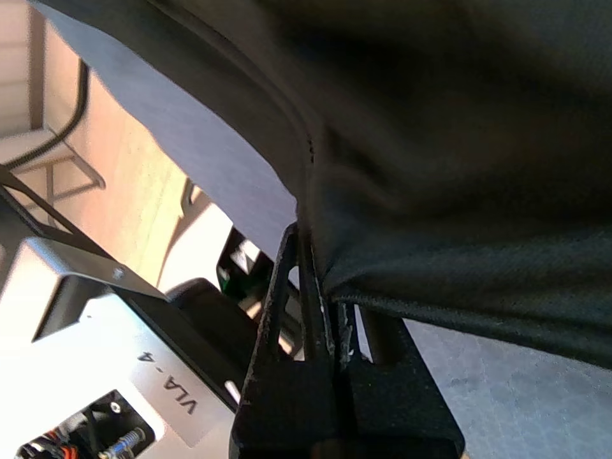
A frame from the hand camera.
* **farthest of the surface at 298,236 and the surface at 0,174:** The surface at 0,174.
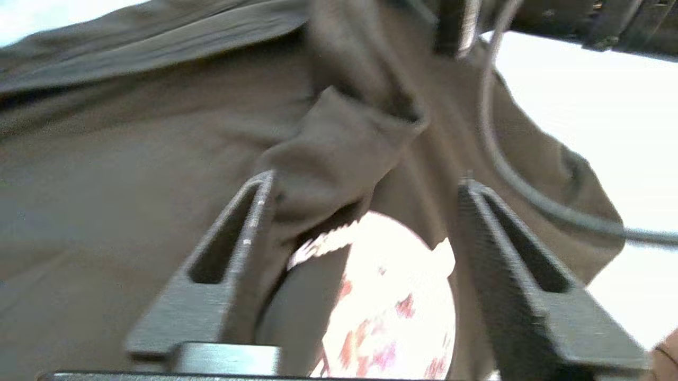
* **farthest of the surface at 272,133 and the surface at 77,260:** The surface at 272,133.
